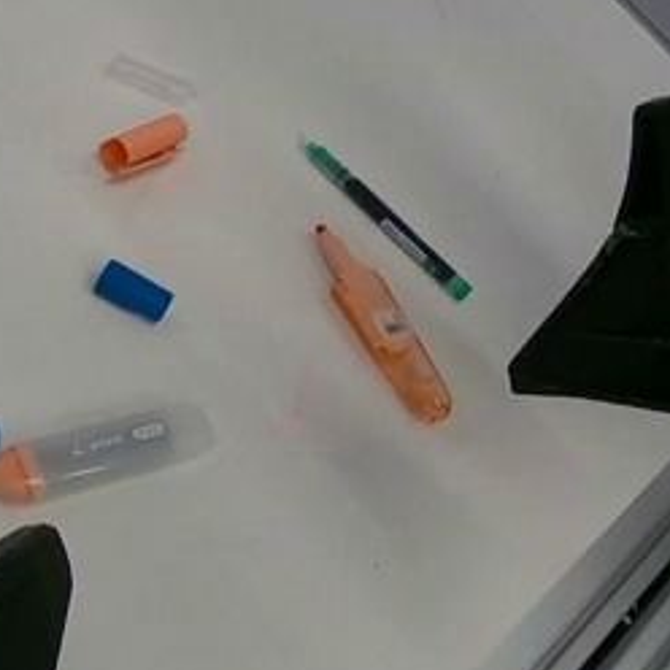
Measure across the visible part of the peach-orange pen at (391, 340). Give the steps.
Actual size ≈ 11.7 cm
Edges: (316, 228), (445, 421)
Size in the image = √((445 - 316)² + (421 - 228)²) = 232 px
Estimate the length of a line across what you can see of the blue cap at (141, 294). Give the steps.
Actual size ≈ 3.1 cm
Edges: (102, 275), (167, 308)
Size in the image = √((167 - 102)² + (308 - 275)²) = 73 px
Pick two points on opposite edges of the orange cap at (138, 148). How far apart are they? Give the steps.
Actual size ≈ 4.4 cm
Edges: (102, 164), (187, 128)
Size in the image = √((187 - 102)² + (164 - 128)²) = 92 px
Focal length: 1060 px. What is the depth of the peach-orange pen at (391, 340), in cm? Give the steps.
Depth = focal length · actual size / size in the image = 1060 · 11.7 / 232 = 53.5 cm
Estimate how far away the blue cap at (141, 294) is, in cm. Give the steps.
Depth = focal length · actual size / size in the image = 1060 · 3.1 / 73 = 45.0 cm
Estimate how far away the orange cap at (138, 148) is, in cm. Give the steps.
Depth = focal length · actual size / size in the image = 1060 · 4.4 / 92 = 50.7 cm
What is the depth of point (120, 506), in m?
0.411
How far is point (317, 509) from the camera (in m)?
0.449
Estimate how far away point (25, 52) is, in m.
0.508
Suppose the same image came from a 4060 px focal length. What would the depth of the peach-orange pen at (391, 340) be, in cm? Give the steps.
Depth = focal length · actual size / size in the image = 4060 · 11.7 / 232 = 204.8 cm
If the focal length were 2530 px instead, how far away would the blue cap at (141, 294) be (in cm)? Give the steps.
Depth = focal length · actual size / size in the image = 2530 · 3.1 / 73 = 107.4 cm
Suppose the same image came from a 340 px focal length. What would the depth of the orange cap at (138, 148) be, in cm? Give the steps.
Depth = focal length · actual size / size in the image = 340 · 4.4 / 92 = 16.3 cm
